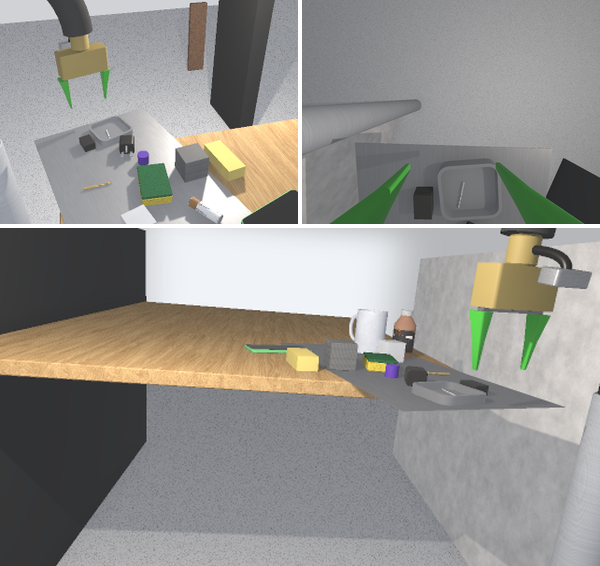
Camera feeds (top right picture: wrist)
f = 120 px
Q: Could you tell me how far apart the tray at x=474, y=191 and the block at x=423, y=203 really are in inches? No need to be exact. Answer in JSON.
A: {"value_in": 3}
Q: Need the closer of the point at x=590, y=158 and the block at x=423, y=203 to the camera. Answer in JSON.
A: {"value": "block at x=423, y=203"}
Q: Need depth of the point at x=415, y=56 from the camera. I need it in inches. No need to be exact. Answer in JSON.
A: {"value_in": 36}
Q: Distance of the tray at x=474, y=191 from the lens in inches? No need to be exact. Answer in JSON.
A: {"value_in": 8}
